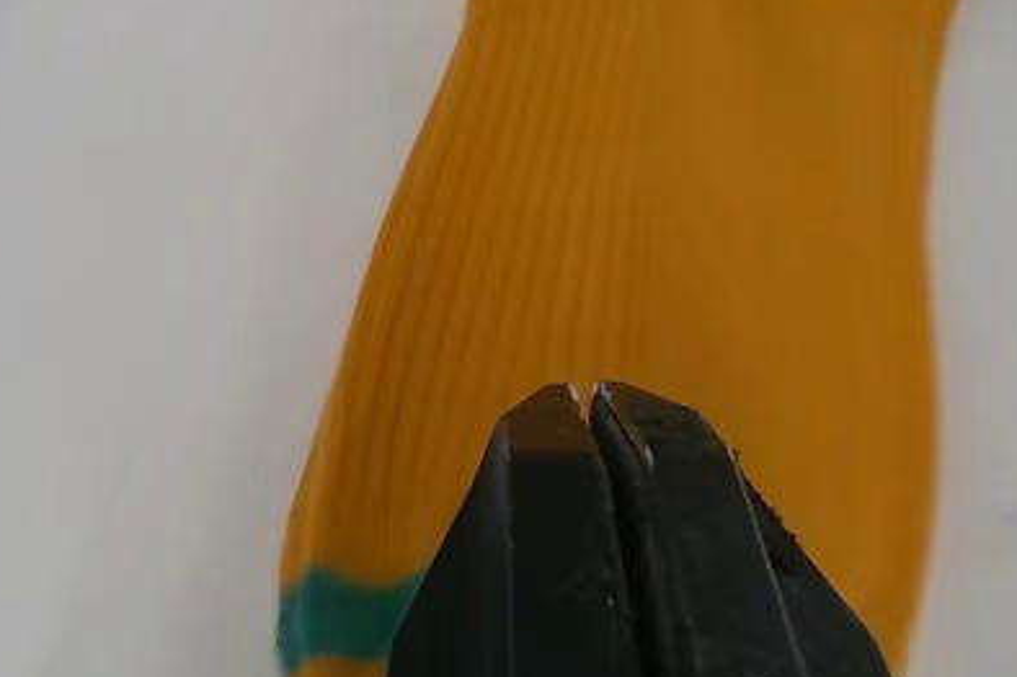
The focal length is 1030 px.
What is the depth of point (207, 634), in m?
0.13
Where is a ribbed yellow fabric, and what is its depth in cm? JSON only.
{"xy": [664, 184], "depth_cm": 15.1}
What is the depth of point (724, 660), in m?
0.06
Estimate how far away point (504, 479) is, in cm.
7.4
